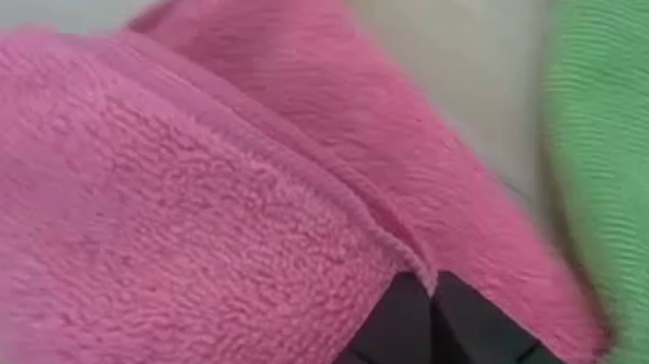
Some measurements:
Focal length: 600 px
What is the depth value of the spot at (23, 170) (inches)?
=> 4.8in.
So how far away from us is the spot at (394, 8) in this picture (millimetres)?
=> 184mm.
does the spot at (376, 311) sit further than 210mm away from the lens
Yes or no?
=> No.
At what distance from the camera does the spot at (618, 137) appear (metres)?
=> 0.146m.
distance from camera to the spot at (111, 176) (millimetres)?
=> 120mm.
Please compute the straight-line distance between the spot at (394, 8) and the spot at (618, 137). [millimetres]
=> 77mm.
